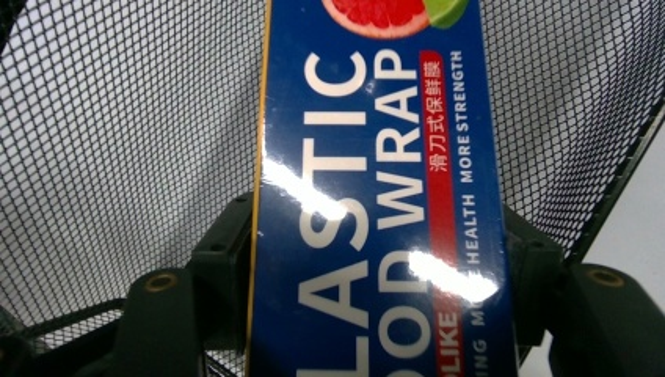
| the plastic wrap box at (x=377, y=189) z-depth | 6.5 cm |
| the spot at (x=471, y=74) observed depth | 7.0 cm |
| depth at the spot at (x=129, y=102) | 22.0 cm |
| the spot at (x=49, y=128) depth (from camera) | 23.4 cm |
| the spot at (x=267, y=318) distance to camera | 6.0 cm |
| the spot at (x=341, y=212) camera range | 6.4 cm |
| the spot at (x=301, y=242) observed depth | 6.3 cm |
